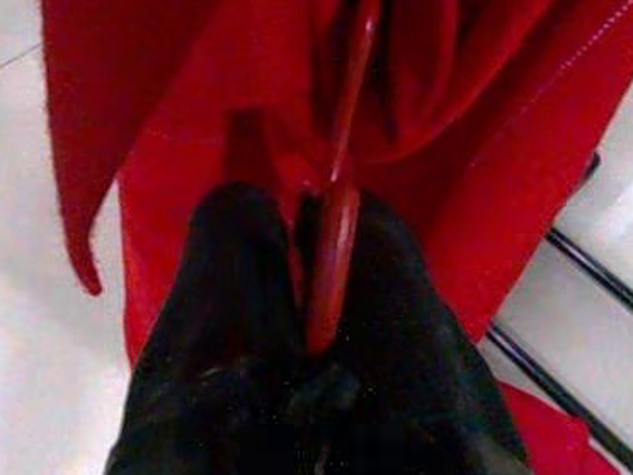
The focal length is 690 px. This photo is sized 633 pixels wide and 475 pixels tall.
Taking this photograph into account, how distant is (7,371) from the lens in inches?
29.06

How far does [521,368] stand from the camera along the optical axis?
754 millimetres

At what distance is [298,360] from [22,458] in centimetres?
74.3

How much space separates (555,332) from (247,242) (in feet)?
2.50

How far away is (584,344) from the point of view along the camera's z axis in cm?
77.5

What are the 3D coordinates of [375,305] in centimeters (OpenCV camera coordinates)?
(0.6, 0.7, 6.8)

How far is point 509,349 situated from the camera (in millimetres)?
763

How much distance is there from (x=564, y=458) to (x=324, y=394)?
0.70 meters

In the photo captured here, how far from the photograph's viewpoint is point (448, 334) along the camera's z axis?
67mm

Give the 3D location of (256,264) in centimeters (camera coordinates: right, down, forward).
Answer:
(-0.6, 0.3, 6.9)

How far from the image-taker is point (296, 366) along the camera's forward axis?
0.06m

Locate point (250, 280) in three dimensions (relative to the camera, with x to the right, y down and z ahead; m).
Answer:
(-0.006, 0.004, 0.067)

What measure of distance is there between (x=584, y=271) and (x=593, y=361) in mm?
103

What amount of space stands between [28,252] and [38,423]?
0.20 metres

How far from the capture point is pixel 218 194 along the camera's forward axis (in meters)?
0.08

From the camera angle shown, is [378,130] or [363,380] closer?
[363,380]

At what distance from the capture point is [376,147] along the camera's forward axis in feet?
0.30

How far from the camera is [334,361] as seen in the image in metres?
0.07
